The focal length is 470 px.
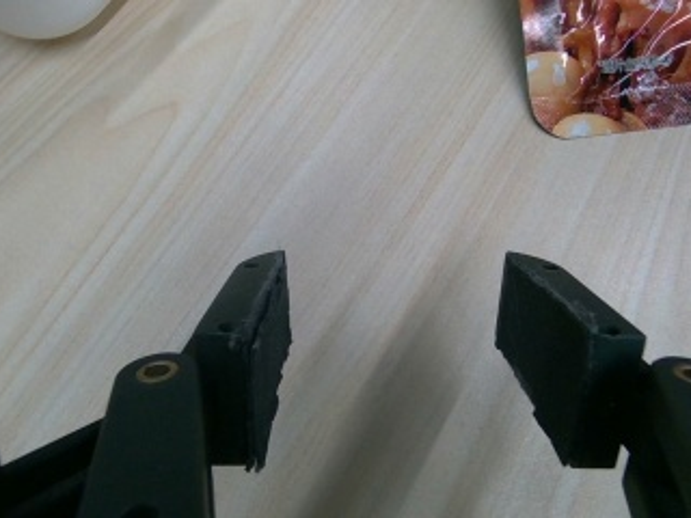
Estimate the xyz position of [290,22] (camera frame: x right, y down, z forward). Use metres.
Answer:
(-0.019, -0.084, 0.166)

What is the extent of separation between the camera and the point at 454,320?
0.13 meters

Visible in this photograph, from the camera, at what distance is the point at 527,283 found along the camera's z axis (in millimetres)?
87

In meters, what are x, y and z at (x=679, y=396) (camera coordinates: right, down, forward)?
(0.044, 0.018, 0.061)

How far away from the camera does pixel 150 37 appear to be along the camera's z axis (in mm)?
165

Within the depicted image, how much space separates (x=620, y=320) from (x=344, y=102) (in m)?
0.11

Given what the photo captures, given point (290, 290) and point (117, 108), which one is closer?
point (290, 290)

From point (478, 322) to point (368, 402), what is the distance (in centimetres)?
3.7

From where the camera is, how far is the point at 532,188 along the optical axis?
0.14 m

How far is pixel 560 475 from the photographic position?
116 mm

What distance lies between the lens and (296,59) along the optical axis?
0.16m

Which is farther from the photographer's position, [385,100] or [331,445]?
[385,100]

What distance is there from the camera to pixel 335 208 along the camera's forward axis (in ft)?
0.47

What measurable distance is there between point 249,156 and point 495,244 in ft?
0.26

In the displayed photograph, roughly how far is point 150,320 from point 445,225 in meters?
0.09

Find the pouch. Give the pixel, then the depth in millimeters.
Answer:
(653,59), 150 millimeters

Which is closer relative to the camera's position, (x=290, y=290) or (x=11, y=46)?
(x=290, y=290)

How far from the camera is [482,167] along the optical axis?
145 mm
